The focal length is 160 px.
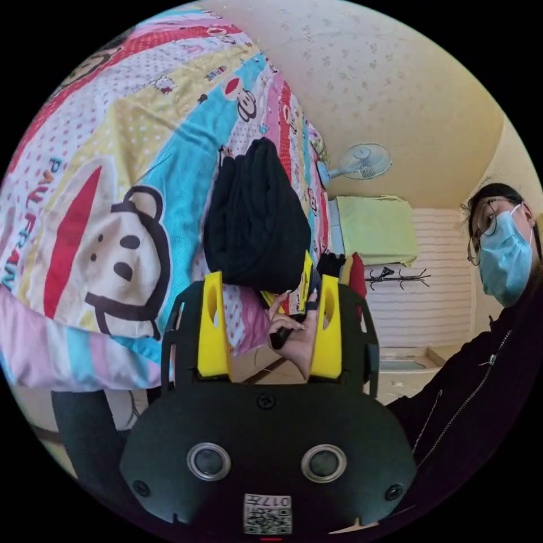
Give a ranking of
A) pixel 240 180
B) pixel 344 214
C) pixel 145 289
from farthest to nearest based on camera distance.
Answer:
pixel 344 214 > pixel 240 180 > pixel 145 289

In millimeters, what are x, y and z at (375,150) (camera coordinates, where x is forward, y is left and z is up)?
(935, -883, 1085)

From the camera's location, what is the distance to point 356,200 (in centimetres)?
217.1

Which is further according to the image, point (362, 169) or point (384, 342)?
point (384, 342)

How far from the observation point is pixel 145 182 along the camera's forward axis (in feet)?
0.49

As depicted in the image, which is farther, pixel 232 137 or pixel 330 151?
pixel 330 151

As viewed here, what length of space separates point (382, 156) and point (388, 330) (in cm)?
252.0

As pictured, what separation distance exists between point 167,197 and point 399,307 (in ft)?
9.96

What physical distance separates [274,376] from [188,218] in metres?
1.77

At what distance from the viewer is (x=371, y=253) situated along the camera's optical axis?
2031 millimetres

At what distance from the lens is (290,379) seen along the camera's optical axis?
1.48m

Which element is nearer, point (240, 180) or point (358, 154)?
point (240, 180)

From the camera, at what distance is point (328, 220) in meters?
1.26

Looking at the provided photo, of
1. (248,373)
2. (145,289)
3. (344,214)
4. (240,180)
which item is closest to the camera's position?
(145,289)

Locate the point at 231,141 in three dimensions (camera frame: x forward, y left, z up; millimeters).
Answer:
(305, 105, 341)

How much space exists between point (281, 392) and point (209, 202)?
29.7cm

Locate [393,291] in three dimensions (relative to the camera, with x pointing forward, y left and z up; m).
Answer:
(2.140, -1.953, -0.231)

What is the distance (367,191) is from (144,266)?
283.0 centimetres

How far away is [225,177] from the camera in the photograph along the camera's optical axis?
10.29 inches

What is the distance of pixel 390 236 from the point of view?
1.95 meters

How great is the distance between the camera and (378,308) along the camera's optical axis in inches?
90.13

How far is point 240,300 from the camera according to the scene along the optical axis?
1.028 feet

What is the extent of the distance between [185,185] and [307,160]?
111.1cm
